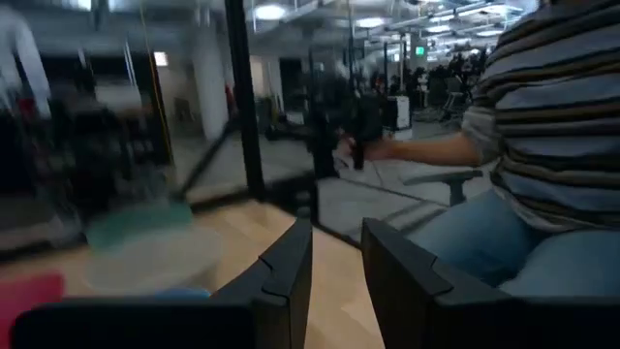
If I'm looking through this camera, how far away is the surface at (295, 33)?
170.7 in
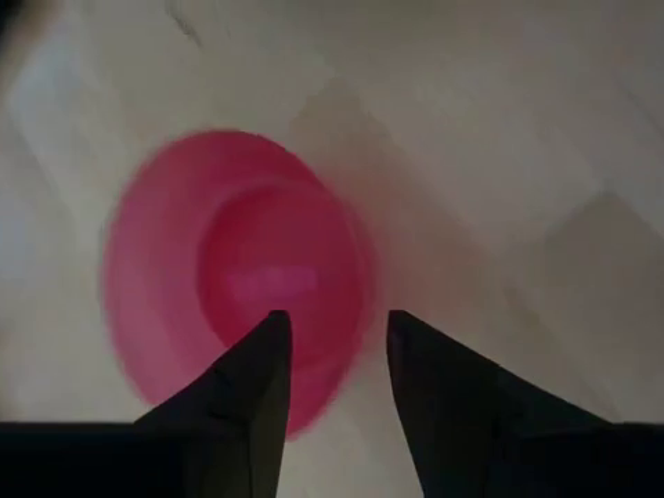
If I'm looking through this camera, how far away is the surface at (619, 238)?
6.1 in
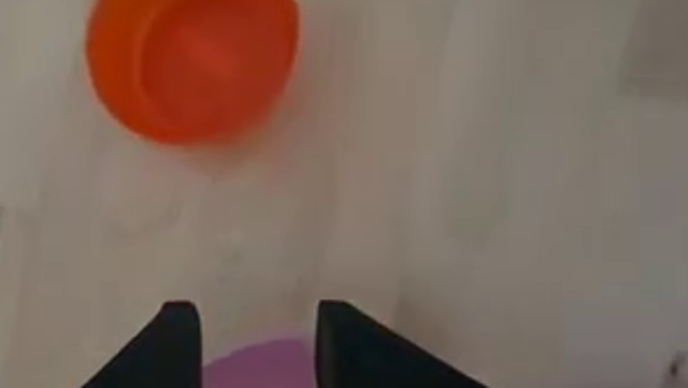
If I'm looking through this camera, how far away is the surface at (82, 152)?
17.2 in
